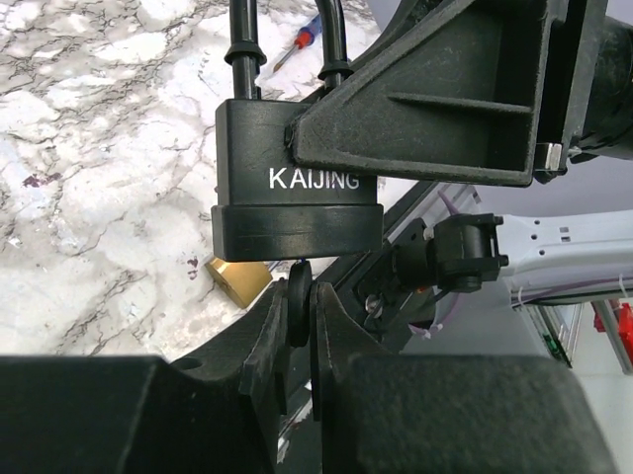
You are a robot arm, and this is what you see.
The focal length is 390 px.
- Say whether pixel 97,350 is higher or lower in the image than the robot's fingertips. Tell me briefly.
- In the image, pixel 97,350 appears lower than the robot's fingertips.
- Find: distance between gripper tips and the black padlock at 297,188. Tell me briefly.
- The separation between the fingertips and the black padlock at 297,188 measures 4.8 cm.
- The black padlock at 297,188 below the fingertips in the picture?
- No.
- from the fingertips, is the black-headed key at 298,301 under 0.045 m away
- Yes.
